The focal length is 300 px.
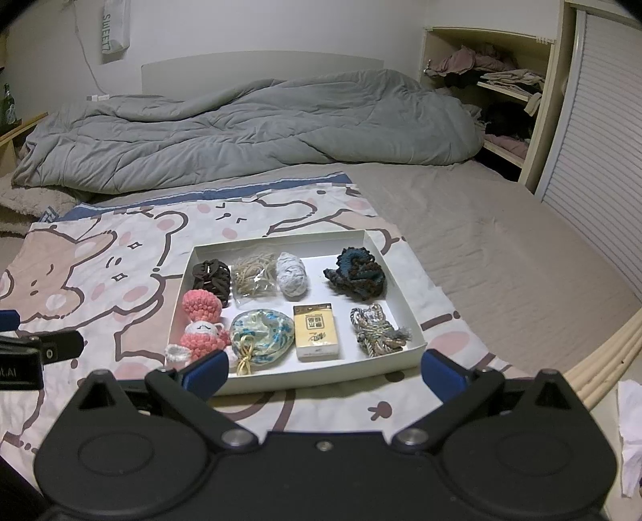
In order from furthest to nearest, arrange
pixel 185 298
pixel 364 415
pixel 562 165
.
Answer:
pixel 562 165, pixel 185 298, pixel 364 415

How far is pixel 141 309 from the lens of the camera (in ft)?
1.375

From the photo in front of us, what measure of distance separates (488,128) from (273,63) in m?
1.019

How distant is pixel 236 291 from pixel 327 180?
1.613ft

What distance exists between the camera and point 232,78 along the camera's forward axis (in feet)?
3.461

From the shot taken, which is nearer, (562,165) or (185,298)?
(185,298)

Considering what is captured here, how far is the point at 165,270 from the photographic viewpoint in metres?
0.499

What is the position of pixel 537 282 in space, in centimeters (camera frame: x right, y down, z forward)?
(46.4, 0.8, 54.4)

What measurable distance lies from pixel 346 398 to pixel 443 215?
1.898 feet

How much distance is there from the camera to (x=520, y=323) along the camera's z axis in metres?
0.454

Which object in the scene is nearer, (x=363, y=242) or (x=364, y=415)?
(x=364, y=415)

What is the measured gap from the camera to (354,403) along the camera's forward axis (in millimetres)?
329

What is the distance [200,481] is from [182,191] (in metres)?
0.870

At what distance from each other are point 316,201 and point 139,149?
2.004 ft

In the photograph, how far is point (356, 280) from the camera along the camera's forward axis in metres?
0.441

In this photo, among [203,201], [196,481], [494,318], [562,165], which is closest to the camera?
[196,481]

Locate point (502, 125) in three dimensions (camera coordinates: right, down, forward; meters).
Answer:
(0.792, -0.699, 1.059)

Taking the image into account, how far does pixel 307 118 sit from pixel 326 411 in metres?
0.936

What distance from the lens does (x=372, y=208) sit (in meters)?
0.690

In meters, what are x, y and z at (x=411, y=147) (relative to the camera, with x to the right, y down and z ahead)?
(0.301, -0.479, 0.981)

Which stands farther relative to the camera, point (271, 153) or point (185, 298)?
point (271, 153)

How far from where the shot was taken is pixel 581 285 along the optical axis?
1.787 feet

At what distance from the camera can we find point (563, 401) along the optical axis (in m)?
0.061
